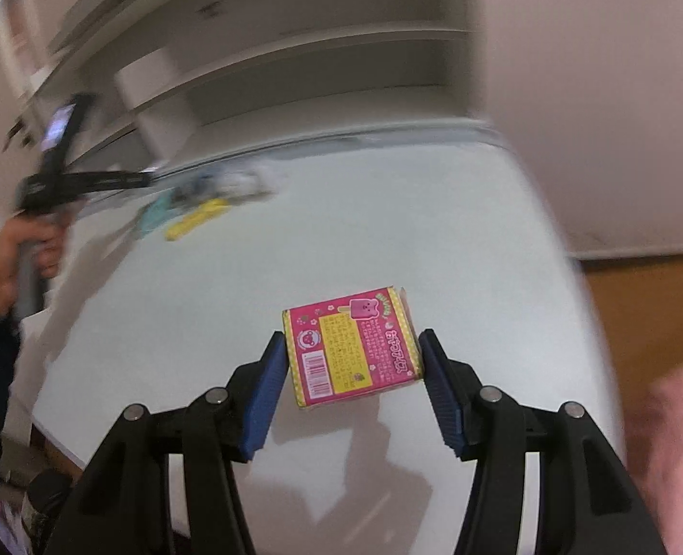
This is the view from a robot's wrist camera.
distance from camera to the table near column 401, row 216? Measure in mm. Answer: 245mm.
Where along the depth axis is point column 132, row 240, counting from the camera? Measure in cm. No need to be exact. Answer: 32cm.
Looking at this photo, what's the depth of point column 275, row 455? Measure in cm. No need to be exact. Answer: 15cm.
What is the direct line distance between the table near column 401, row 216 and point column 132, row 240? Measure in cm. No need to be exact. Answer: 34cm.
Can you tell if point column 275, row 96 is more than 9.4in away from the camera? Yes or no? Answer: Yes.
